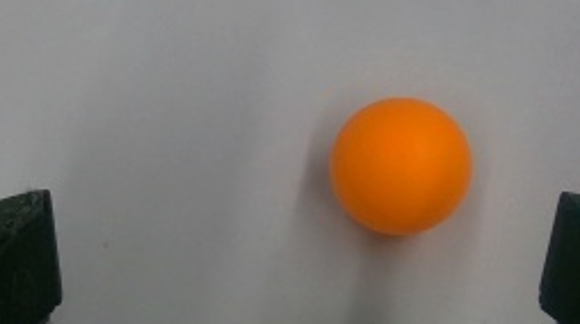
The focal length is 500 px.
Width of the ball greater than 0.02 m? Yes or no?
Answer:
Yes
